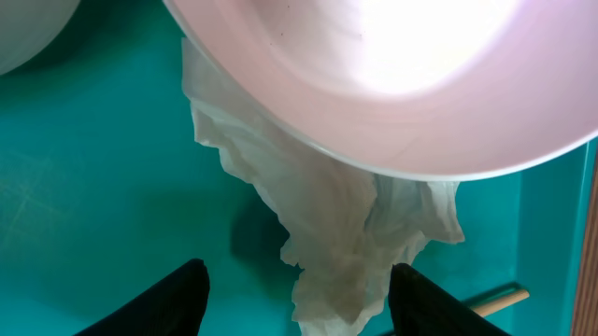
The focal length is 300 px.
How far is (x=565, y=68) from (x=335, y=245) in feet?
0.248

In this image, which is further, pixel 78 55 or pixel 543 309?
pixel 543 309

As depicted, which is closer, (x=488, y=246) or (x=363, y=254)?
(x=363, y=254)

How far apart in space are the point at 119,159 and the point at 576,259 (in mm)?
173

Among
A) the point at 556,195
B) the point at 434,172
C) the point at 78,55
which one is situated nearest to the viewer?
the point at 434,172

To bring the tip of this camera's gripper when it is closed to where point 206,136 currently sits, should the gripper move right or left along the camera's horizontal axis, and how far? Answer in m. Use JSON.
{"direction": "left", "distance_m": 0.025}

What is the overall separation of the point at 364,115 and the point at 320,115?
1.9cm

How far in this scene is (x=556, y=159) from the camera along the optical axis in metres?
0.111

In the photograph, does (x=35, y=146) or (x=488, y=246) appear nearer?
(x=35, y=146)

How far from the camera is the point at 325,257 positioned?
3.72 inches

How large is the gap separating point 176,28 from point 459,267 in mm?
141

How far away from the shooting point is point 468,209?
0.403 ft

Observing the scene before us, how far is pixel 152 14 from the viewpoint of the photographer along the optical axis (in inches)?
3.40

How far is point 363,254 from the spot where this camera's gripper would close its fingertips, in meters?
0.023

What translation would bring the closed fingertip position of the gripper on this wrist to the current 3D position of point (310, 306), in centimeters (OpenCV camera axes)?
(0.5, 1.3, 0.8)

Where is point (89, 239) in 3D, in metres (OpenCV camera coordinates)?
(-0.072, 0.024, 0.102)

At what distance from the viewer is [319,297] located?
10.1cm

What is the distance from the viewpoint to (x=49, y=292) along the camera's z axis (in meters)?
0.106

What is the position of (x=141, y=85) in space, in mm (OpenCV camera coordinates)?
(-48, -25, 91)

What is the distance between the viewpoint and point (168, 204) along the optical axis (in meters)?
0.103

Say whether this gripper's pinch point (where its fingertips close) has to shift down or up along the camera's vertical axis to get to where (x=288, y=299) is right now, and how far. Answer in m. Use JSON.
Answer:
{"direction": "down", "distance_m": 0.019}

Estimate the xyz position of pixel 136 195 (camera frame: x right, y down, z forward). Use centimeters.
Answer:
(-5.4, 0.9, 10.1)

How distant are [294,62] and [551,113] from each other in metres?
0.066

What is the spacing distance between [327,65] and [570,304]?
141mm

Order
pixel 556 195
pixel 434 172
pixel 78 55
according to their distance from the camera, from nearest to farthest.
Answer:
1. pixel 434 172
2. pixel 78 55
3. pixel 556 195

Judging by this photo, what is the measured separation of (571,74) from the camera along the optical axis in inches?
2.86

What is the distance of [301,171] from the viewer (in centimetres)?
8.7
